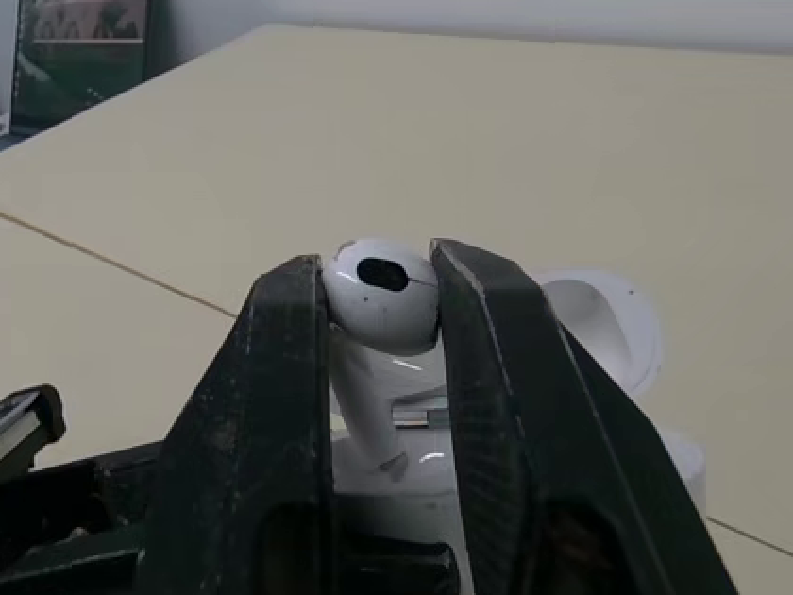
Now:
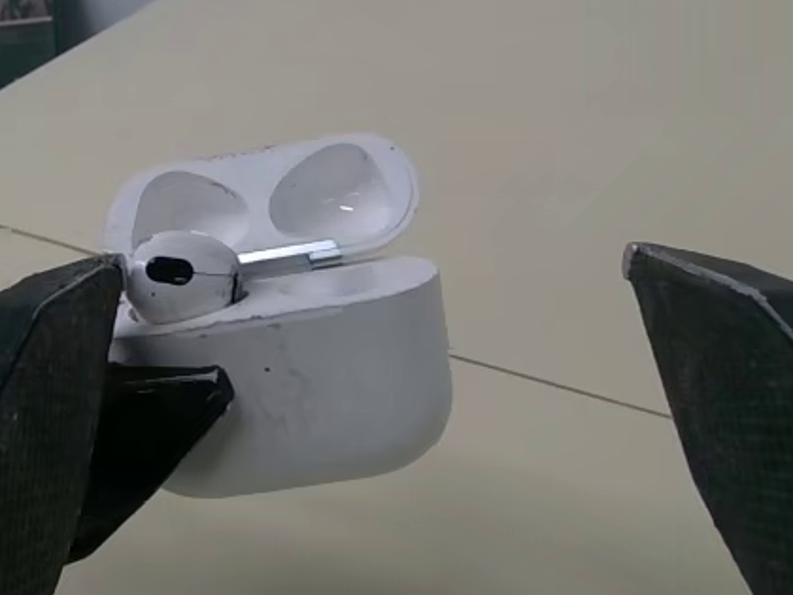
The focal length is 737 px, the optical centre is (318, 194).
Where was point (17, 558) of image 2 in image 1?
on the gripper
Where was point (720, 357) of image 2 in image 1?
on the gripper
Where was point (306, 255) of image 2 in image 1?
hidden
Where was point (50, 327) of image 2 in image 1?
on the gripper
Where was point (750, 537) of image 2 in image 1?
on the gripper
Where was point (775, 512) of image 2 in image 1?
on the gripper
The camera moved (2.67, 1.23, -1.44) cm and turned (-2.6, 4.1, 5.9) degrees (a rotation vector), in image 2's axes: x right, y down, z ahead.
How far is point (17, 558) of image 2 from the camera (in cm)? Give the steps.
Same point in image 1: it moves with the camera, so can't triangulate
Depth ≈ 6.5 cm
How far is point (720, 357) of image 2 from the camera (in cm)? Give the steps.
Same point in image 1: it moves with the camera, so can't triangulate
Depth ≈ 7.9 cm
